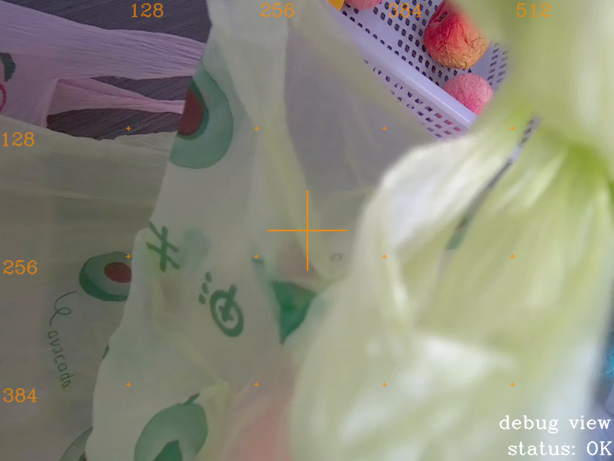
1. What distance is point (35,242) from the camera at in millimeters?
215 millimeters
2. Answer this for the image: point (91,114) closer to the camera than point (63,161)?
nope
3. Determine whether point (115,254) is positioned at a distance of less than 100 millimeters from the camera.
nope
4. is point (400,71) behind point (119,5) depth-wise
nope
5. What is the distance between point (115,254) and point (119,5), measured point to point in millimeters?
189 millimeters
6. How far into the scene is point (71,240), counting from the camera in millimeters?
223 millimeters
